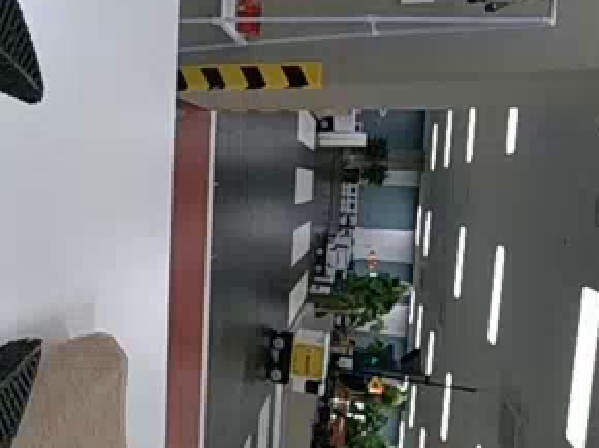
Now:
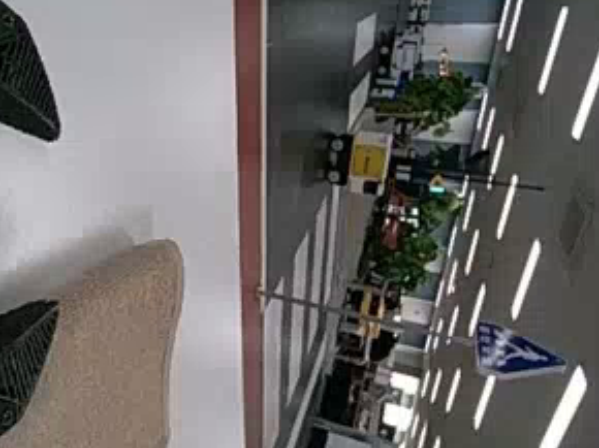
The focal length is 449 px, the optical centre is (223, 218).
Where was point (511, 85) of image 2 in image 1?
[432, 287]
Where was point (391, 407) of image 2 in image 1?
out of view
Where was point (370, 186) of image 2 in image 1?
[312, 386]
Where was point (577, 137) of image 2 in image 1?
[493, 341]
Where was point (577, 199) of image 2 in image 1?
[506, 403]
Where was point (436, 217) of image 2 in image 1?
[382, 413]
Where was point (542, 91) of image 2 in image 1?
[457, 297]
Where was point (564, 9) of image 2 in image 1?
[463, 229]
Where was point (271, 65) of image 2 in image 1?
[215, 273]
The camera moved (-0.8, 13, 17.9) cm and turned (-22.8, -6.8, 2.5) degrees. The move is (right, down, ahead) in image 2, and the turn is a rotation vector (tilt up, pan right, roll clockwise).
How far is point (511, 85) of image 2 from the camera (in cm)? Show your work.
Same point in image 1: (432, 287)
Lens distortion: small
Without the rotation = (432, 287) rotated by (22.8, 6.8, -2.5) degrees = (506, 92)
Shift in y = 92 − 85 = 7 px, too small to triangulate
Depth ≈ 925.9 cm
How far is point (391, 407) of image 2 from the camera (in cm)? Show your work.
Same point in image 1: out of view, so can't triangulate
Depth ≈ 1051.3 cm
